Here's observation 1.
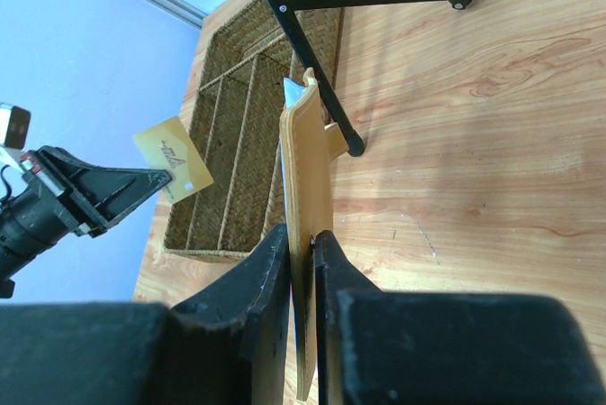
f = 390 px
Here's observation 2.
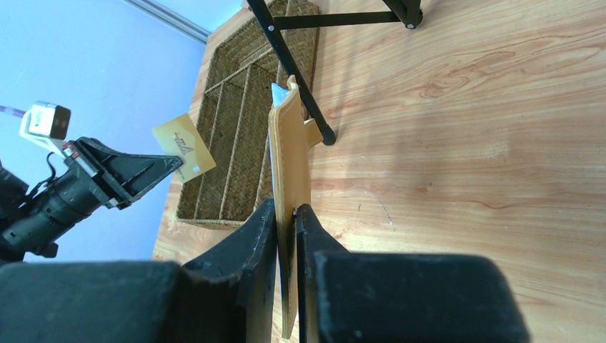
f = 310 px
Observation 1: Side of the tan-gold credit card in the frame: left.
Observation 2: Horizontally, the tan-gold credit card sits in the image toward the left.
